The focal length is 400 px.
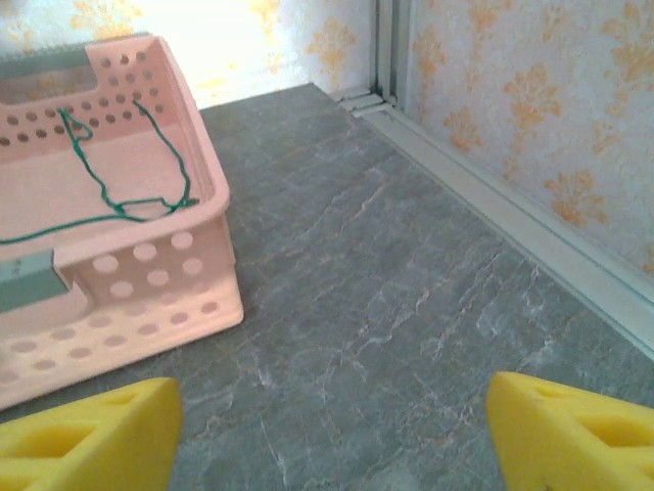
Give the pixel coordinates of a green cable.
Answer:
[120, 205]

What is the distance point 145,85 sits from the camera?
0.36m

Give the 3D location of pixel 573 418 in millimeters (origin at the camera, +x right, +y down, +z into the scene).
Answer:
(42, 31, 69)

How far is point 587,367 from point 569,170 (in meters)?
0.19

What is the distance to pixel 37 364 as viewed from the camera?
0.17 metres

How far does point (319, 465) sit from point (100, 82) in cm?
36.0

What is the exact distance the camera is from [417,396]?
0.589 ft

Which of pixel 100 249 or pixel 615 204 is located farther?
pixel 615 204

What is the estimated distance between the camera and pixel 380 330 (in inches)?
8.13

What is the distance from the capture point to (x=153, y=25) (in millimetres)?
369

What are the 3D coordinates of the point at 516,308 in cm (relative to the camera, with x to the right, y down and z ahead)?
(9.9, 3.5, 21.2)

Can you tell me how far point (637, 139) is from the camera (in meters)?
0.26

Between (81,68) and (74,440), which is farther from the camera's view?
(81,68)

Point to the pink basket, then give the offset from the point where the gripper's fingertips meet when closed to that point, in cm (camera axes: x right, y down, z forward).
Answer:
(153, 276), offset (-7.3, -2.1, 6.9)

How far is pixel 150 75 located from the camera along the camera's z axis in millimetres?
360

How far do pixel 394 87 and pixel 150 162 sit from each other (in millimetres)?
294

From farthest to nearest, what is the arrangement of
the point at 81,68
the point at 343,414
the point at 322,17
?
1. the point at 322,17
2. the point at 81,68
3. the point at 343,414

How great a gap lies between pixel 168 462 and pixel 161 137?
31.8 cm

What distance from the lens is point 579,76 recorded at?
283 mm
